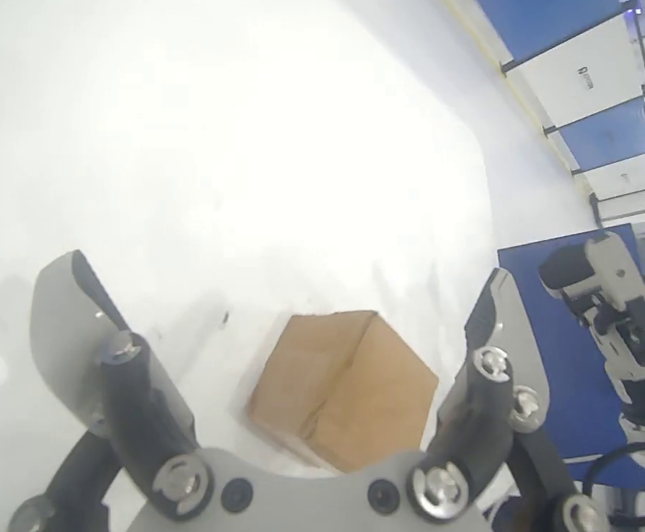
Operator: Determine whether the point at 473,205 or the point at 6,355 is closer to the camera.
Robot: The nearer one is the point at 6,355.
Operator: From the viewpoint of this shot, is the point at 599,72 under 2000 millimetres away?
Robot: No.
Operator: The point at 87,29 vs the point at 451,83: is the first one nearer the camera?
Robot: Yes.
Operator: At what distance from the camera does the point at 444,106 appear (mm)?
Robot: Close to 563 millimetres.
Operator: I'd like the distance from the camera to the point at 634,39. [mm]
Robot: Estimated at 2803 millimetres.
Operator: need distance the point at 473,205 to the point at 599,72
[mm]
Robot: That's roughly 3952 millimetres.
Operator: What's the spatial distance between the point at 6,355 and the point at 634,39 (mm)?
Robot: roughly 4419 millimetres
Operator: Compute the norm of the vector from the point at 87,29 to the point at 451,83. [mm]
Robot: Around 2676 millimetres.
